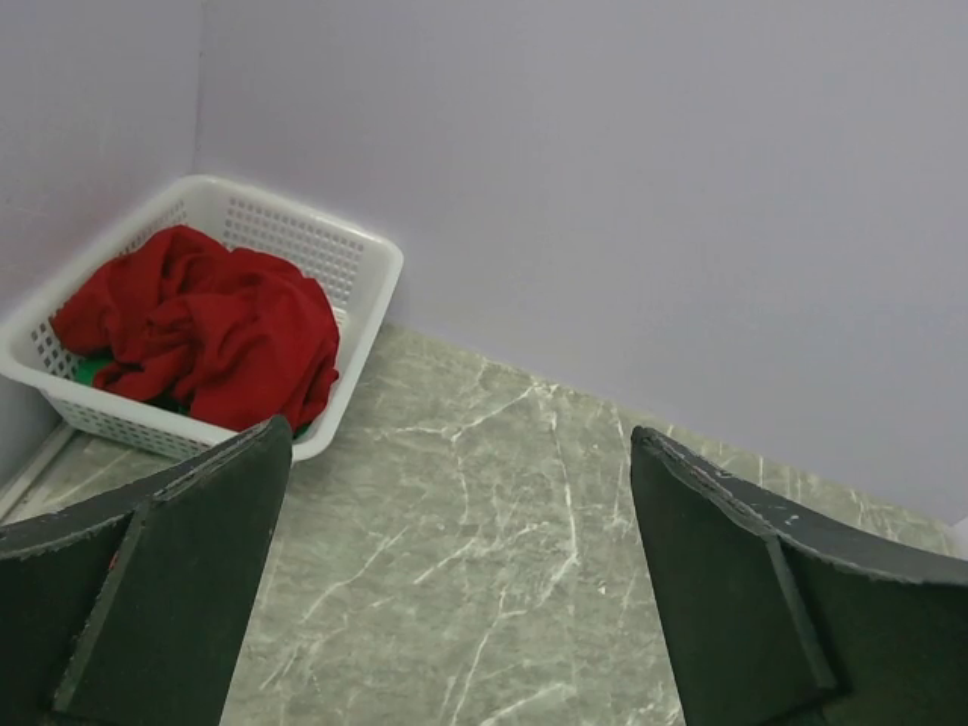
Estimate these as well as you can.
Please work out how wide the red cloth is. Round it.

about 9 inches

